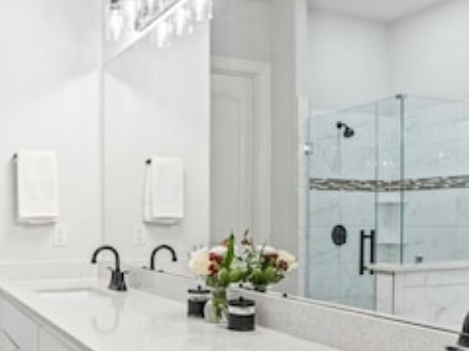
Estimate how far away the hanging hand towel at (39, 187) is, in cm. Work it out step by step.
Edges: (35, 150), (37, 224)
Real span ~ 36.7 cm
Apparent span = sqrt((37 - 35)**2 + (224 - 150)**2) = 74 px
Focal length ~ 600 px
Distance = focal length * real span / apparent span = 600 * 36.7 / 74 = 297.6 cm
